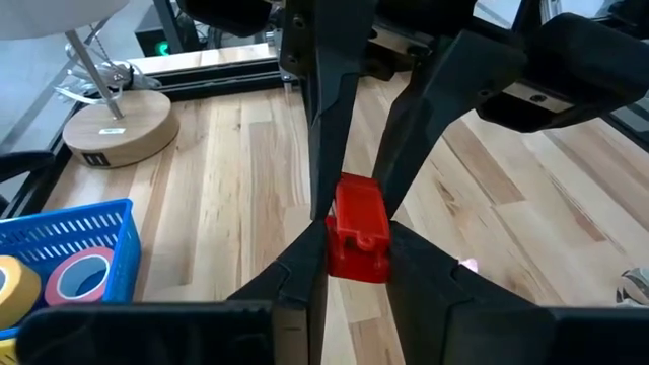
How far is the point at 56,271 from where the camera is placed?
29.1 cm

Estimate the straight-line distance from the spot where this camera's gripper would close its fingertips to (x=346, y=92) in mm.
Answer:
52

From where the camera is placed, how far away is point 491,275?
30.4cm

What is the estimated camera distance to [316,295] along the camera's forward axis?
7.4 centimetres

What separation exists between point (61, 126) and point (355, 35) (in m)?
0.53

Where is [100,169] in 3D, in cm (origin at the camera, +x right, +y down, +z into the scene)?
(-29.5, -2.0, 42.4)

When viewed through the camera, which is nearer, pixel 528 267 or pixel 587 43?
pixel 587 43

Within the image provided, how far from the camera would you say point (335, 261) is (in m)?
0.10

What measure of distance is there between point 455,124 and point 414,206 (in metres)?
0.17

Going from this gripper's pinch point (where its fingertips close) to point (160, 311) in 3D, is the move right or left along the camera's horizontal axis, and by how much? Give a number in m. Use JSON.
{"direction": "left", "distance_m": 0.028}

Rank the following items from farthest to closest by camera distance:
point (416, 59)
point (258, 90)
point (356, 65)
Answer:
point (258, 90) → point (416, 59) → point (356, 65)

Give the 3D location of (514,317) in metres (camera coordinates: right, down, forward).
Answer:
(0.024, 0.017, 0.042)

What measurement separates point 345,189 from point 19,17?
35.7cm

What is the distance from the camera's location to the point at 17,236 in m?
0.30

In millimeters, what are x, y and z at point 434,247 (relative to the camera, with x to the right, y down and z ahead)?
(27, 16, 84)

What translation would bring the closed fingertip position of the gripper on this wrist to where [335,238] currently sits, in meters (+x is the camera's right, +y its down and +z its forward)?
(-0.008, -0.003, -0.013)

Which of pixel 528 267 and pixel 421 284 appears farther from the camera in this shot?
pixel 528 267

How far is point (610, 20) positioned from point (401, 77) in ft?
1.49

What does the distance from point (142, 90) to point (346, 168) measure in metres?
0.34

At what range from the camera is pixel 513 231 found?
1.104ft

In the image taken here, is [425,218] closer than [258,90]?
Yes

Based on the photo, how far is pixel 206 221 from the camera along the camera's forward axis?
361 mm

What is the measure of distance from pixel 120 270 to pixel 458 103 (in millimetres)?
285

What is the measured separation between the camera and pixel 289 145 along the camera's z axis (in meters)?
0.45

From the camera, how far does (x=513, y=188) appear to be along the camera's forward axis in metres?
0.38

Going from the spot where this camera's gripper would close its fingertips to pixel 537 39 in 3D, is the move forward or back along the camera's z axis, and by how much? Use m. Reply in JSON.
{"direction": "forward", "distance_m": 0.021}

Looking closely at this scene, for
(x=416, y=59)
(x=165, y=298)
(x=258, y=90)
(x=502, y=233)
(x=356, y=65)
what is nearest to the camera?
(x=356, y=65)
